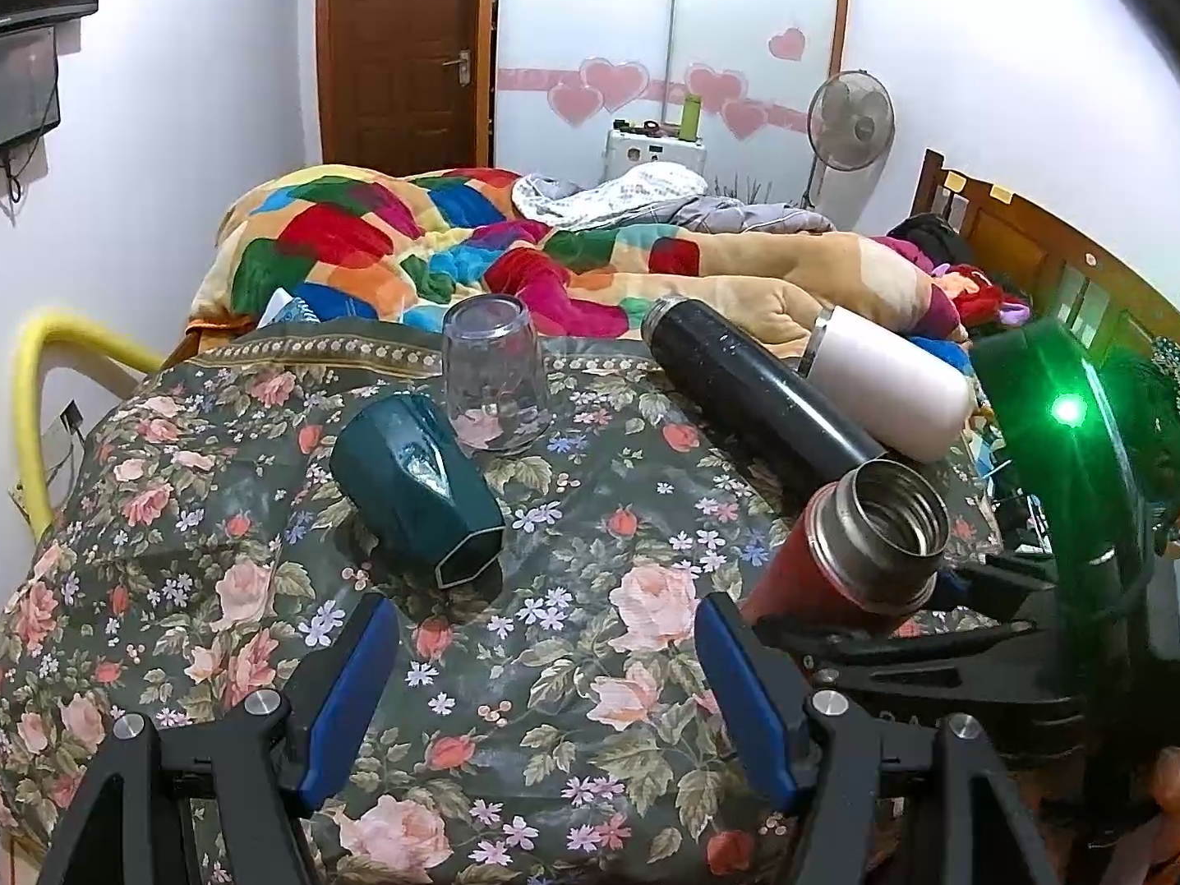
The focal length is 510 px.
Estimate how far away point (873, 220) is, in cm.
152.7
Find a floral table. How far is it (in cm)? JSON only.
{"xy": [546, 763], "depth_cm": 19.3}
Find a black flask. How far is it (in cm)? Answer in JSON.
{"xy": [753, 394], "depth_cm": 29.8}
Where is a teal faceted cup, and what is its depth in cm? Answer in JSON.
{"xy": [413, 494], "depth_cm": 22.9}
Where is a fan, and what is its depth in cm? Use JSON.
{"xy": [849, 121], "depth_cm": 121.1}
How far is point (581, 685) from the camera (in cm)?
22.0
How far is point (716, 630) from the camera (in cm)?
10.1
